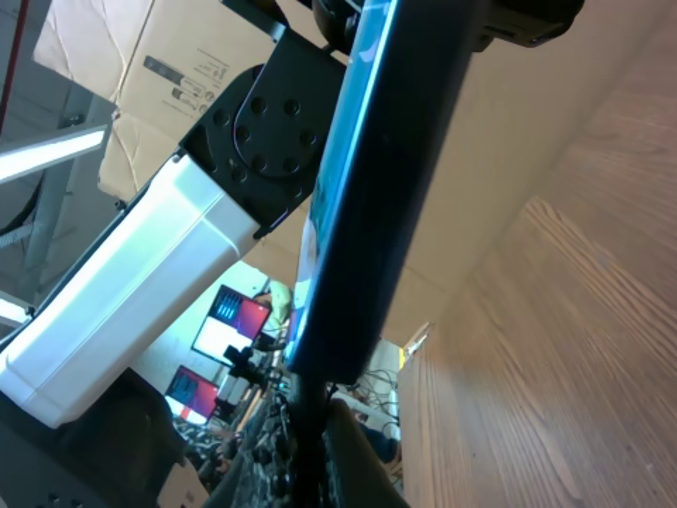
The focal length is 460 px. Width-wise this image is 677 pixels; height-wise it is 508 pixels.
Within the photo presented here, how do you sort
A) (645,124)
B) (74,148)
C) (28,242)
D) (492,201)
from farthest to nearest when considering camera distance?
(28,242) > (74,148) > (492,201) > (645,124)

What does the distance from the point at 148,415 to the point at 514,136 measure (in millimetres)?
663

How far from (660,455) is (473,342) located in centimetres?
34.1

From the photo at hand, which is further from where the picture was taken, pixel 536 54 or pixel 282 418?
pixel 536 54

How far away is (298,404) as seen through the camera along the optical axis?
7.6 cm

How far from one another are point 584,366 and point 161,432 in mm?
395

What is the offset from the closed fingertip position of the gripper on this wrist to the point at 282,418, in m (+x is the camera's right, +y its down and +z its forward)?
(-0.005, -0.006, -0.017)

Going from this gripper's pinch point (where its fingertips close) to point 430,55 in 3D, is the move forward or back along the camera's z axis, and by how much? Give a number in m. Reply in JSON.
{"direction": "back", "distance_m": 0.039}

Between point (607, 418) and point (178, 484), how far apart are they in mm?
358

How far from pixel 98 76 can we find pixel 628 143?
2.598ft

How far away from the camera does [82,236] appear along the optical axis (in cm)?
389.8

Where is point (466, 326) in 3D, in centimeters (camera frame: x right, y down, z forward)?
(20.0, 11.4, 73.0)

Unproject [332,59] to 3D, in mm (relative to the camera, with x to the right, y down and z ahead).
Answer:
(-3, -79, 185)

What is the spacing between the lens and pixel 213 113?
0.641ft

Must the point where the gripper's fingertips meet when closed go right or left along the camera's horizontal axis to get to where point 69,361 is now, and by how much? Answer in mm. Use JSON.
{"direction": "left", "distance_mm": 143}

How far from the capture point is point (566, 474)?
41.3 cm

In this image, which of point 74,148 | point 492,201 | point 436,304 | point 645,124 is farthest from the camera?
point 74,148

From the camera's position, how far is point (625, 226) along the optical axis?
0.516 meters

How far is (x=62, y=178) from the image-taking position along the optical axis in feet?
11.727

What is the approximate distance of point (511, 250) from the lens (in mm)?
729

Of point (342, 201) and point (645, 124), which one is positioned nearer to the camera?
point (342, 201)

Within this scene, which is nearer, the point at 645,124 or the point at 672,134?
the point at 672,134

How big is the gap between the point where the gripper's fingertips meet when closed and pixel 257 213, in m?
0.130

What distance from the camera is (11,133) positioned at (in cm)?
335.0

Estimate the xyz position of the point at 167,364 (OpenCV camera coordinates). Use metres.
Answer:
(-1.376, 0.889, 3.611)

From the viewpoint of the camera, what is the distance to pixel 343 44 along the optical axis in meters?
0.190

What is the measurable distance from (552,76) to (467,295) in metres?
0.366
